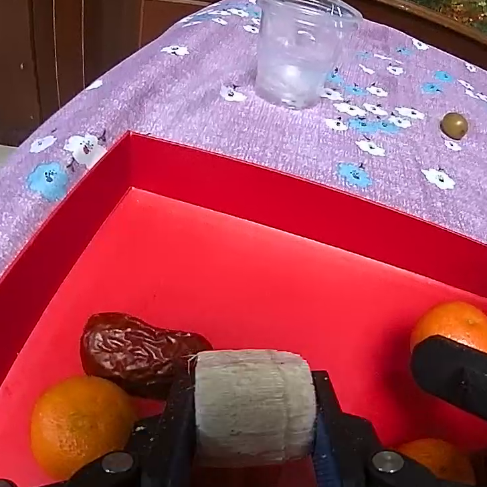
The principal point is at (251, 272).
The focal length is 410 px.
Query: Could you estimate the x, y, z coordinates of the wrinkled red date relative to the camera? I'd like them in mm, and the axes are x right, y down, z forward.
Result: (-34, 24, 121)
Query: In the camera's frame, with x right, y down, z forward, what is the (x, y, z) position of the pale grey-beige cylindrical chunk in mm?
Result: (0, 32, 96)
